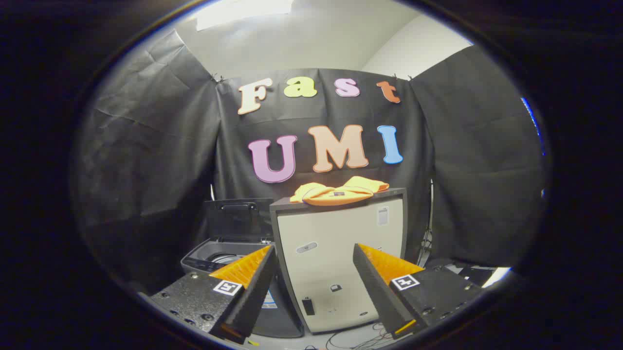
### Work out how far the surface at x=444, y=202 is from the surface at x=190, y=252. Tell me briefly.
Best guess: 155.6 centimetres.

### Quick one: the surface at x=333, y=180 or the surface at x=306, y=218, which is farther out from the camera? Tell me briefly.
Probably the surface at x=333, y=180.

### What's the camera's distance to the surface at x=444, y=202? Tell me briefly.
Somewhere near 89.3 centimetres.

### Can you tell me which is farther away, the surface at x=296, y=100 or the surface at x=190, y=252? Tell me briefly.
The surface at x=296, y=100, I'd say.

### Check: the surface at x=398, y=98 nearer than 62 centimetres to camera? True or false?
false

